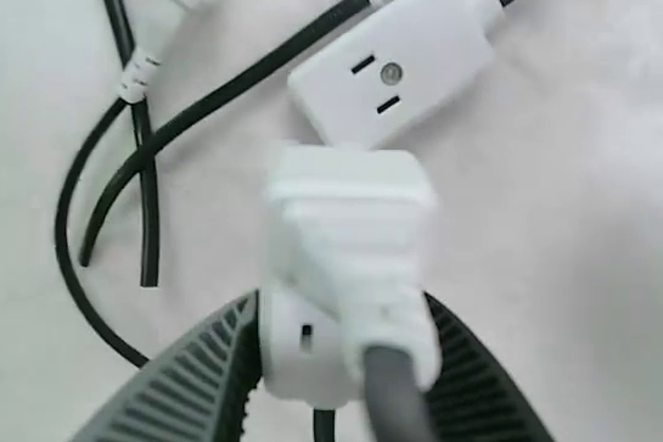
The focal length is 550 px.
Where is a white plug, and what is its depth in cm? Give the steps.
Location: (420, 50)
Edge pixels: (313, 123), (498, 0)
Span in pixels = sqrt((498 - 313)^2 + (123 - 0)^2) = 222 px
Real span ≈ 5.6 cm
Depth = focal length * real span / span in pixels = 550 * 5.6 / 222 = 13.9 cm
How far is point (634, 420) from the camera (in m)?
0.185
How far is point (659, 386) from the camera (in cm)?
18.1
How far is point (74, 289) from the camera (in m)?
0.186
